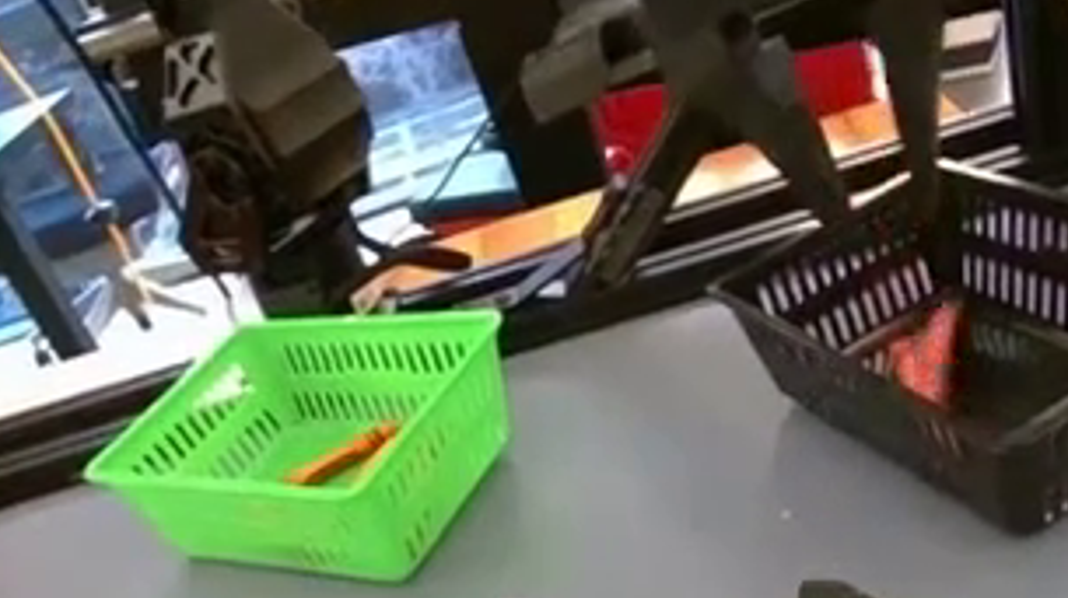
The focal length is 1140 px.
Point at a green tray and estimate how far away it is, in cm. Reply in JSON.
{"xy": [306, 379], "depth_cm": 53.0}
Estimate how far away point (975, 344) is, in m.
0.429
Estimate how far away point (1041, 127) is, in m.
0.493
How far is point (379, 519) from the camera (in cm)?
40.1
